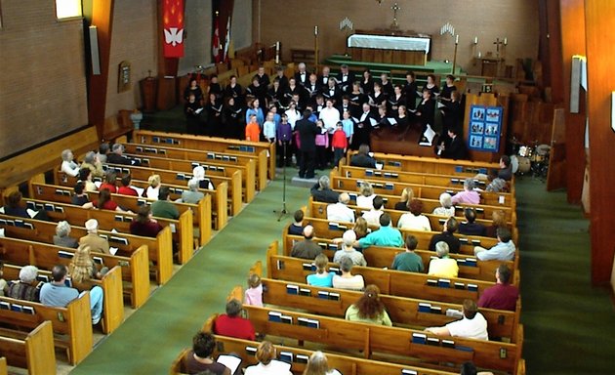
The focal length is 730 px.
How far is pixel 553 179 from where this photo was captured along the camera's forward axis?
1393 cm

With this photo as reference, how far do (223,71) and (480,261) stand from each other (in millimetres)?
12923

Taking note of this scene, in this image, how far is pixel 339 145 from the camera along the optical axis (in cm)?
1405

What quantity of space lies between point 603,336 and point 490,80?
35.2ft

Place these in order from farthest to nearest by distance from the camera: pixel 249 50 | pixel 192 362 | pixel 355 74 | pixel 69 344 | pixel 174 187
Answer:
pixel 249 50
pixel 355 74
pixel 174 187
pixel 69 344
pixel 192 362

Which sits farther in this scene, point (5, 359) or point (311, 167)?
point (311, 167)

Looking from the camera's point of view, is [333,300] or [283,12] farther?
[283,12]

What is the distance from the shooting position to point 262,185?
1330cm

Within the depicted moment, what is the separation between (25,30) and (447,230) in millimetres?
8381

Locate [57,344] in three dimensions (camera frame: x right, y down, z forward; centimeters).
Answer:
(-260, 163, 757)

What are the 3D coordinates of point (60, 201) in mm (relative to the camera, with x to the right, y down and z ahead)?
(-3815, 218, 11242)

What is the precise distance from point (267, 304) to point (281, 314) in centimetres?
114

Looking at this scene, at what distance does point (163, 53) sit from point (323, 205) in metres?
9.05

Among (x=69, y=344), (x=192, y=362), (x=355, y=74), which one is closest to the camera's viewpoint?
(x=192, y=362)

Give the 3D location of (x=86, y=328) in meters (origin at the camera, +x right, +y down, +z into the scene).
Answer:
(-2.33, 1.48, 7.67)

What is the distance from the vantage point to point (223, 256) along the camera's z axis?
412 inches

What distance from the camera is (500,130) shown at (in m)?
14.9

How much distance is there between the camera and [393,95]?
15617 mm

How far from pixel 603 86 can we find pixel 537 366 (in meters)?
3.89

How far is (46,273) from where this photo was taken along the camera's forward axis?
8.12 m

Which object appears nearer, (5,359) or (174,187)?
(5,359)

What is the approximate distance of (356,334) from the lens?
713 centimetres

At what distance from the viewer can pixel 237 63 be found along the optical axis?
20875 mm
